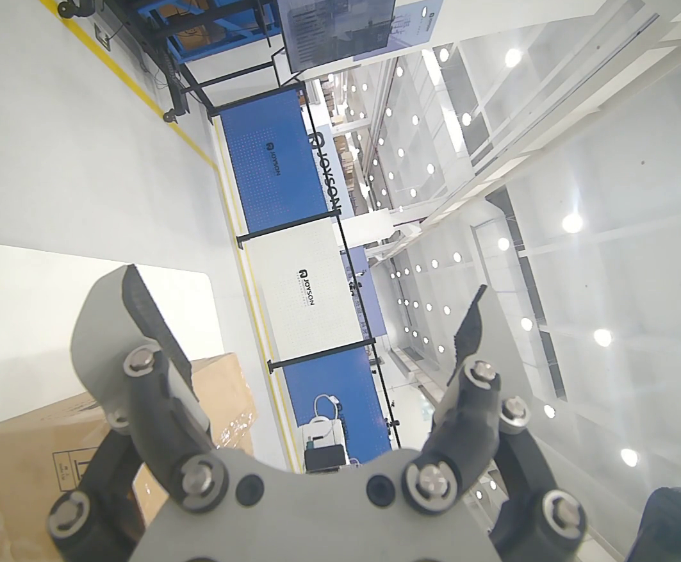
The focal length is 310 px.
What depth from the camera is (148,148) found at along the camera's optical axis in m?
1.88

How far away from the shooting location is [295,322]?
125.92 inches

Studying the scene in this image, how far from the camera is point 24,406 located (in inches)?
11.42

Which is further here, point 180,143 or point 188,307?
point 180,143

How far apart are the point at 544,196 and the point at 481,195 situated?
1.10 meters

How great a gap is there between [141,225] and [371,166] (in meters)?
6.16

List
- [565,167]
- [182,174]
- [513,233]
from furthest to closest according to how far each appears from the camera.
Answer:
[513,233] > [565,167] > [182,174]

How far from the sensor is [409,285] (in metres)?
7.57

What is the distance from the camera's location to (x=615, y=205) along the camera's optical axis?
369.7cm

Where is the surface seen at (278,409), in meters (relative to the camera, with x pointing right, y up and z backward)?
(-0.648, -1.359, -3.211)

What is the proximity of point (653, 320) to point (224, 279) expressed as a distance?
187.72 inches

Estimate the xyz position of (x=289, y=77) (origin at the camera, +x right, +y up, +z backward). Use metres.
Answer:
(-0.480, 1.918, -2.786)

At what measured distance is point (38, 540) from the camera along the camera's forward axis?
20.2 cm

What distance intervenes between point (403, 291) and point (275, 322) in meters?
4.90

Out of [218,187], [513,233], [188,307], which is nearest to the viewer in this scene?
[188,307]

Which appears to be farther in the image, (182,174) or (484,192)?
(484,192)

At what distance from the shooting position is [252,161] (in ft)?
10.46

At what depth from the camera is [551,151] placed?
4.22m

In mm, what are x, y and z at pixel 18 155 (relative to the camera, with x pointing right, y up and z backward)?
(-1159, 453, -954)

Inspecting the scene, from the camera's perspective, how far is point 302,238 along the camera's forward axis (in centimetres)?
317.1

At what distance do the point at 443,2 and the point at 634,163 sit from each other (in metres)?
2.84

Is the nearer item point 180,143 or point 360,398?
point 180,143

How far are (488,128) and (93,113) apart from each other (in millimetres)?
5143
